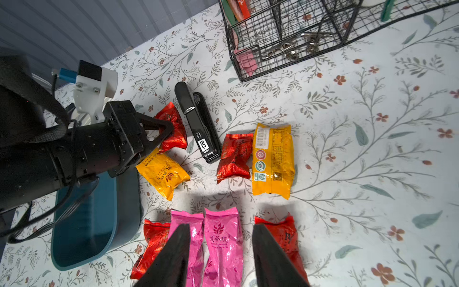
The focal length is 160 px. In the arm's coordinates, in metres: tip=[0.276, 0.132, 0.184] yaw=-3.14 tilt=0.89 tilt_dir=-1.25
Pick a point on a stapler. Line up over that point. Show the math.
Stapler: pixel (199, 124)
Spot straight below the gripper: (264, 216)
Offset right in the image ≈ -0.100 m
Offset up in the image ≈ 0.143 m
Image right, in the arm's axes = (cos(yaw), sin(yaw)) = (cos(-3.14), sin(-3.14)) = (-1.000, -0.002)
Image up, in the arm's axes = (-sin(yaw), cos(yaw)) = (0.002, -1.000)
Move = offset right * image right + offset up * image up = -0.100 * (-1.000, -0.002) + 0.143 * (0.002, -1.000) = (0.100, -0.143) m
Target = tip + move = (0.276, 0.132) + (0.100, -0.143) = (0.376, -0.011) m
Distance to move = sqrt(0.100^2 + (-0.143)^2) = 0.174 m
Already lined up (within 0.02 m)? 0.174 >= 0.02, so no
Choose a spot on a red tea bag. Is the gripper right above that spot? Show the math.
Red tea bag: pixel (177, 139)
Spot straight below the gripper: (264, 216)
Offset right in the image ≈ -0.132 m
Offset up in the image ≈ 0.114 m
Image right, in the arm's axes = (cos(yaw), sin(yaw)) = (cos(-3.14), sin(-3.14)) = (-1.000, -0.002)
Image up, in the arm's axes = (-sin(yaw), cos(yaw)) = (0.002, -1.000)
Move = offset right * image right + offset up * image up = -0.132 * (-1.000, -0.002) + 0.114 * (0.002, -1.000) = (0.132, -0.114) m
Target = tip + move = (0.276, 0.132) + (0.132, -0.114) = (0.408, 0.018) m
Distance to move = sqrt(0.132^2 + (-0.114)^2) = 0.174 m
Lined up (within 0.02 m)? 0.174 >= 0.02, so no
